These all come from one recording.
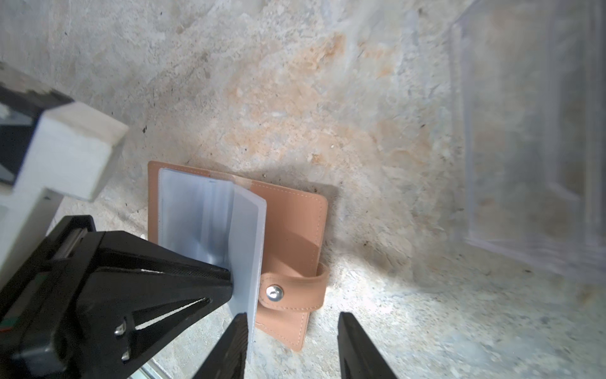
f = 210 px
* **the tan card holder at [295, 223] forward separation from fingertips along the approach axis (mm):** 57
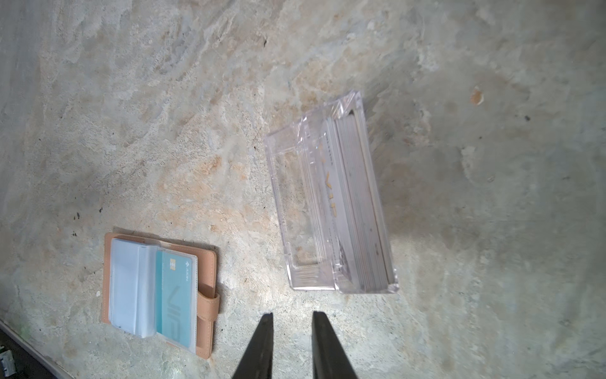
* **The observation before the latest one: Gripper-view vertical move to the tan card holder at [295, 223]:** up
